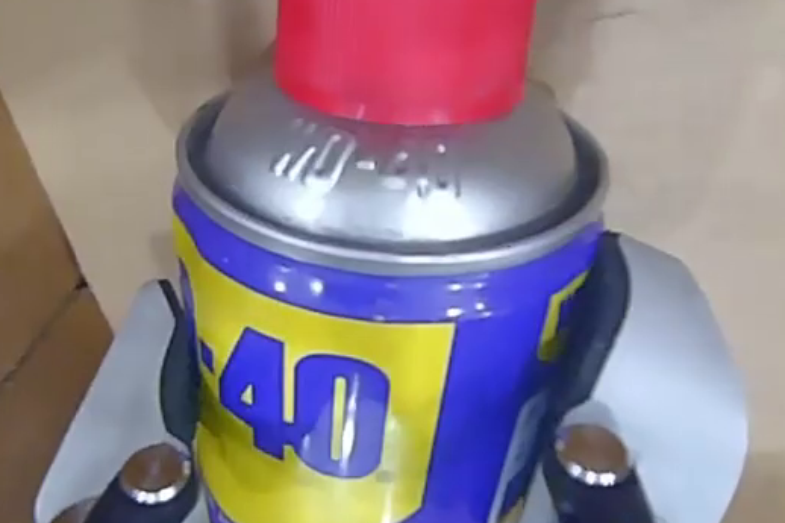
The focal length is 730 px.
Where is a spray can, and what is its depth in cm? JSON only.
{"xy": [390, 209], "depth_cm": 9.0}
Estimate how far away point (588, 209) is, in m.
0.090
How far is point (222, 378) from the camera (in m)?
0.109
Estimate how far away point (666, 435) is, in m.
0.086
